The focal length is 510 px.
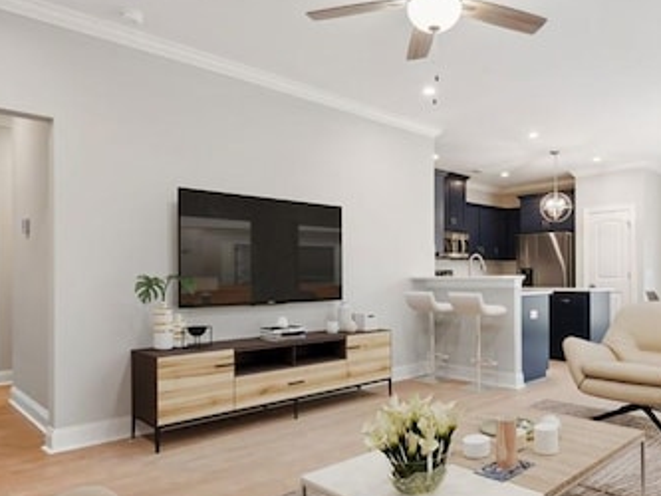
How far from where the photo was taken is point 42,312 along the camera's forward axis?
3.98 meters

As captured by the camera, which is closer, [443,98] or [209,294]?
[209,294]

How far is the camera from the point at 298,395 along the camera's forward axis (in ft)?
12.9

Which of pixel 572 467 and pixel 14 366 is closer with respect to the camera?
pixel 572 467

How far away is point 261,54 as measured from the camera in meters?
4.01

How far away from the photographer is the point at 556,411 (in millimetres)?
3788

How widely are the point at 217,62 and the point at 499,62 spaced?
2.13 m

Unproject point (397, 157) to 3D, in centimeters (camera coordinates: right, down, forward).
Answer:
(75, -93, 541)

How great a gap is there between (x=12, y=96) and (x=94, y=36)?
0.66 m

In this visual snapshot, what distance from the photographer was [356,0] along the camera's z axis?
3.13 metres

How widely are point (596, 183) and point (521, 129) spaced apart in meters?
2.64

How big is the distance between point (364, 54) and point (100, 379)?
2.93m

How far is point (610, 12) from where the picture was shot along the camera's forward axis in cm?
304

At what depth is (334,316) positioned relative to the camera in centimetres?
473

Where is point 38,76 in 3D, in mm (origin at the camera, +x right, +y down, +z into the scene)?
(-1741, -1035, 3534)

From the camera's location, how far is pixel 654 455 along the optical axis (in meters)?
2.76

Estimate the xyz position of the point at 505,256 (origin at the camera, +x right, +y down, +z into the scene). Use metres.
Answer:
(3.03, 0.16, 8.43)

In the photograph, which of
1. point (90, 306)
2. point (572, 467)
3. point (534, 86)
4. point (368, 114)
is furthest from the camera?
point (368, 114)

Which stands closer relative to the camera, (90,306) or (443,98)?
(90,306)

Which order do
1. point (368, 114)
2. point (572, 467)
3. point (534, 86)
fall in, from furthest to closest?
point (368, 114) → point (534, 86) → point (572, 467)

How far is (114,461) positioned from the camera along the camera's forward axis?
321 cm

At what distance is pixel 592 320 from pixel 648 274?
161 cm

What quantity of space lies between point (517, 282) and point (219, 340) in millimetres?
2815
